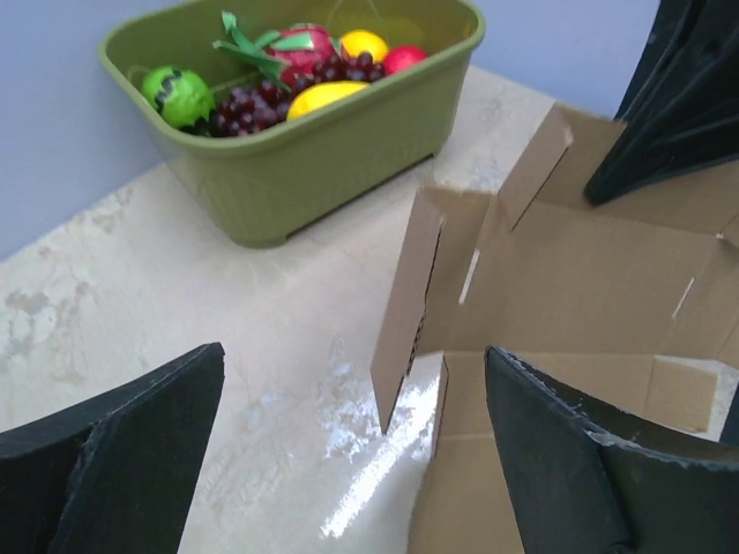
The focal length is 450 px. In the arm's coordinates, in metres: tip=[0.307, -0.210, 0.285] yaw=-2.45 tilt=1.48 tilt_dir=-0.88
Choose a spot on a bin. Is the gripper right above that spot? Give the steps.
Bin: at (266, 184)
Where the gripper would land: (371, 508)
Error right in the picture ≈ -0.097 m
Error up in the picture ≈ 0.259 m
Picture right, in the arm's axes = (cos(yaw), sin(yaw)) = (cos(-2.45), sin(-2.45)) = (-0.770, -0.638)
Picture up, in the arm's axes = (-sin(yaw), cos(yaw)) = (0.638, -0.770)
Move = error right * picture right + error up * picture up = -0.097 * (-0.770, -0.638) + 0.259 * (0.638, -0.770) = (0.240, -0.138) m
New position = tip + move = (0.307, -0.210) + (0.240, -0.138) = (0.547, -0.348) m
Distance to move = sqrt(0.240^2 + (-0.138)^2) = 0.277 m
Lined up (within 0.02 m)? 0.277 >= 0.02, so no
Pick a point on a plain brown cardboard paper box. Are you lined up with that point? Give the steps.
Plain brown cardboard paper box: at (617, 289)
Where the gripper would land: (371, 508)
Error right in the picture ≈ 0.155 m
Error up in the picture ≈ 0.090 m
Picture right, in the arm's axes = (cos(yaw), sin(yaw)) = (cos(-2.45), sin(-2.45)) = (-0.770, -0.638)
Picture up, in the arm's axes = (-sin(yaw), cos(yaw)) = (0.638, -0.770)
Move = error right * picture right + error up * picture up = 0.155 * (-0.770, -0.638) + 0.090 * (0.638, -0.770) = (-0.062, -0.168) m
New position = tip + move = (0.307, -0.210) + (-0.062, -0.168) = (0.245, -0.378) m
Distance to move = sqrt((-0.062)^2 + (-0.168)^2) = 0.179 m
Lined up (within 0.02 m)? 0.179 >= 0.02, so no
